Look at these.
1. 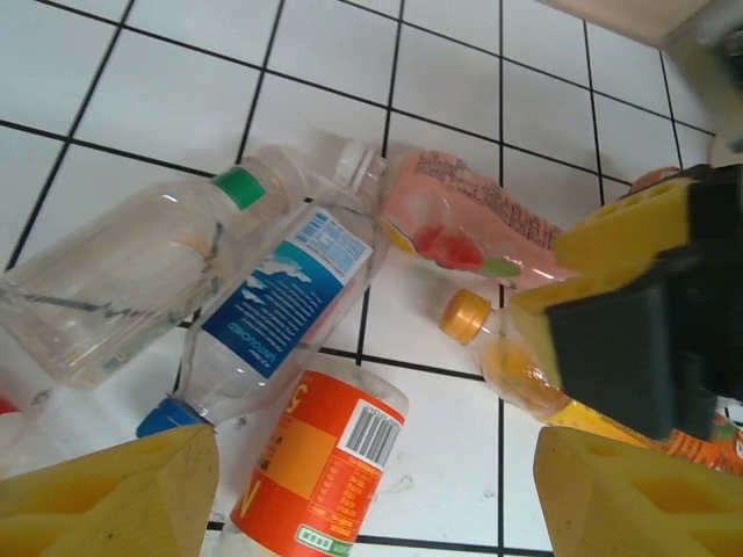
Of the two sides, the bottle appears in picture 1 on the left.
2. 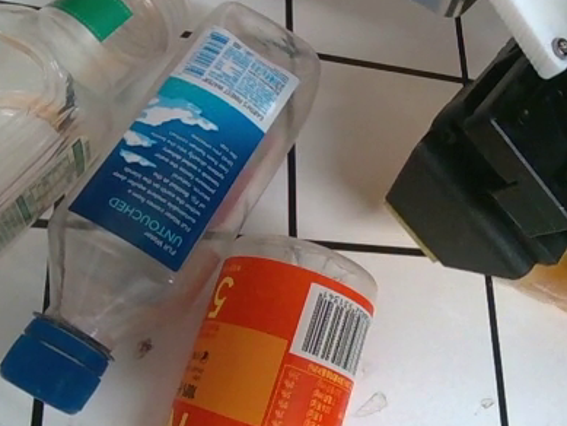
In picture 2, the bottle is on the left.
